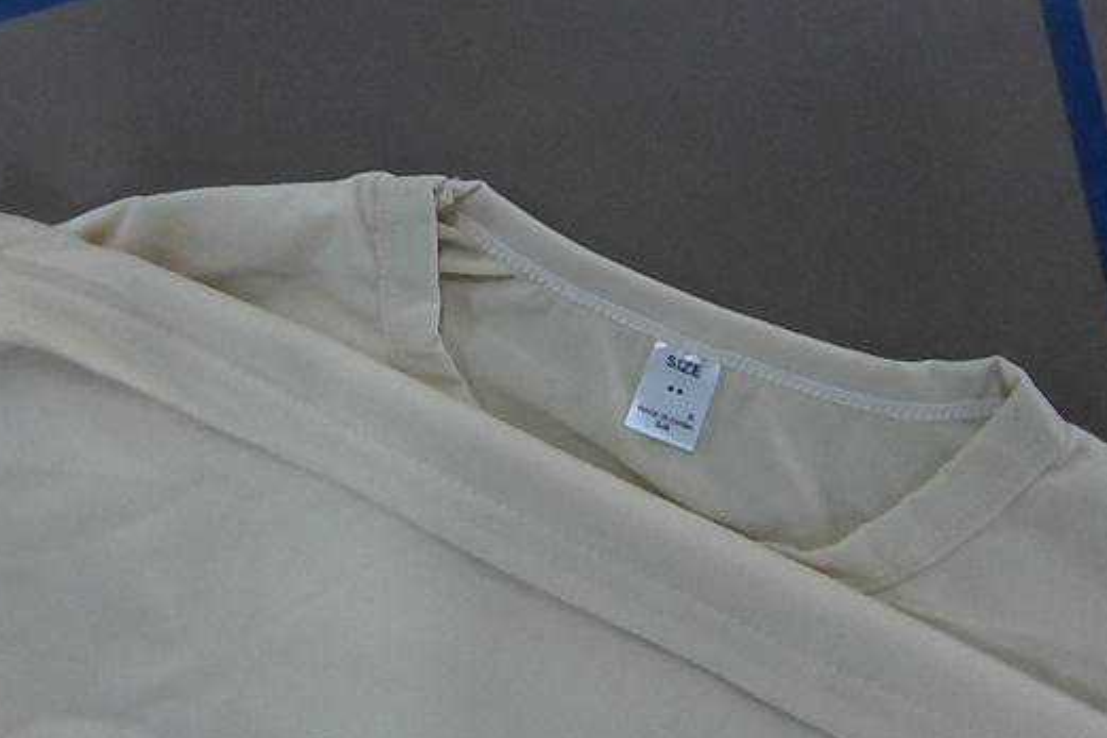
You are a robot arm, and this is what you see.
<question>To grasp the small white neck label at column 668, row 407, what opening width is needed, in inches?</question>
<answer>Roughly 0.8 in</answer>
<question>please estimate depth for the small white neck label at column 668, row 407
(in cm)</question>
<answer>Roughly 28.1 cm</answer>
